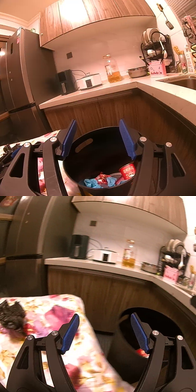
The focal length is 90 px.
Q1. which is deeper the bench at column 35, row 304 or the bin at column 121, row 346
A1. Given the bench at column 35, row 304 and the bin at column 121, row 346, the farther one from the lens is the bench.

Q2. Can you tell how far the spot at column 183, row 274 is from the camera in millimetres?
A2. The camera depth at the spot at column 183, row 274 is 757mm.

Q3. Length of the straight line joining the bin at column 121, row 346 and the spot at column 183, row 274 in millimetres?
A3. The vector from the bin at column 121, row 346 to the spot at column 183, row 274 has a length of 1223mm.

Q4. Estimate the camera's range to the spot at column 72, row 226. (Unit: millimetres)
A4. From the viewpoint of this photo, the spot at column 72, row 226 is 1013mm away.

Q5. So how far away from us is the spot at column 55, row 334 in this picture in millimetres?
A5. The estimated depth of the spot at column 55, row 334 from the camera is 71mm.

Q6. depth of the spot at column 144, row 327
(Unit: millimetres)
A6. Looking through the camera, the spot at column 144, row 327 is about 80mm away.

Q7. Find the depth of the spot at column 142, row 276. (Unit: millimetres)
A7. The spot at column 142, row 276 sits 691mm from the camera.

